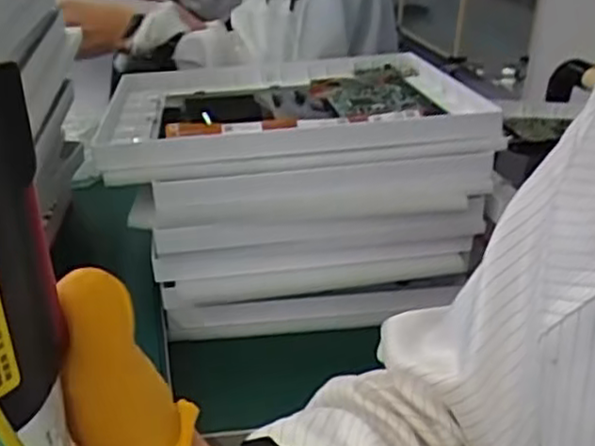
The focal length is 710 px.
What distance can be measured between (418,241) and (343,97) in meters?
0.14

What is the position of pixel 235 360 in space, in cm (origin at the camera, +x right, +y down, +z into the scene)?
(-4.9, 11.0, 56.8)

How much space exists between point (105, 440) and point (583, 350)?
18.0cm

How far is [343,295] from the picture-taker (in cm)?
55.6

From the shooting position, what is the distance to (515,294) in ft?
0.98

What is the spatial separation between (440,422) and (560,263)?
0.353 ft

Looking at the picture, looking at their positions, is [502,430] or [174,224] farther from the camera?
[174,224]

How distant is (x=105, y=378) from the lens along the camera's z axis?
5.24 inches

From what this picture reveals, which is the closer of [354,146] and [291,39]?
[354,146]

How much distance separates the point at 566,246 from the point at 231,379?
1.209 feet

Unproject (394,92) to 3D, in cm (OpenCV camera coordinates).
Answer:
(8.2, -11.0, 60.2)

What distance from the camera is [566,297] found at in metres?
0.25

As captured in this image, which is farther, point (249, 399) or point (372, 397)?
point (249, 399)

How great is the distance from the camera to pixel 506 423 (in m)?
0.30

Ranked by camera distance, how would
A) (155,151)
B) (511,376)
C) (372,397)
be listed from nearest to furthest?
(511,376)
(372,397)
(155,151)

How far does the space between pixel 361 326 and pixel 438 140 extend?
0.17 metres

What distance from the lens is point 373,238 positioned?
1.713 feet

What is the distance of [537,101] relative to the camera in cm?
213.6

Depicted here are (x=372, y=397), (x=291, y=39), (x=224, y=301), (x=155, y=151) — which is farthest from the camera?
(x=291, y=39)

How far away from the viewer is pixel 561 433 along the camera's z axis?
263 mm

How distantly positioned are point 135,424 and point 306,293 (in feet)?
1.36

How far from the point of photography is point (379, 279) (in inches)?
21.68

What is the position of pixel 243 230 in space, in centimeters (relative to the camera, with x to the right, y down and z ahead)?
(-3.8, 0.6, 50.5)
